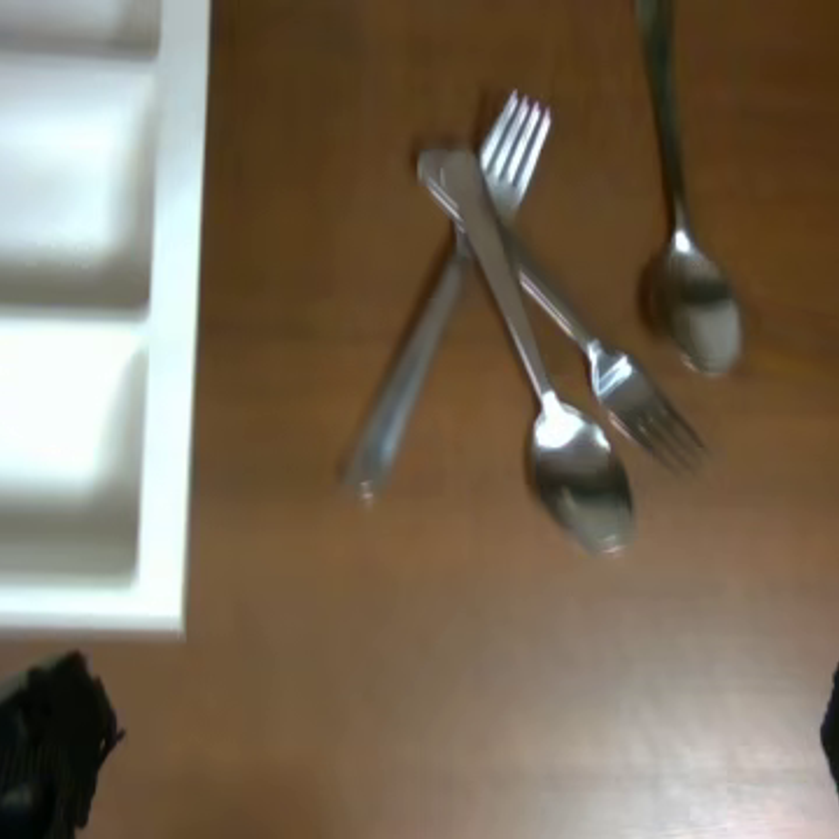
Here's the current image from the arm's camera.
Prompt: If you widened the canvas to add room next to the spoon at (576, 469) on the side away from the thin metal handle at (376, 453), which edge would you extend, right or left?
Response: right

Prompt: From the camera's view, which way should the thin metal handle at (376, 453) be slid if it is meant to get closer to the fork at (520, 129) sideways: right or left?
Response: right

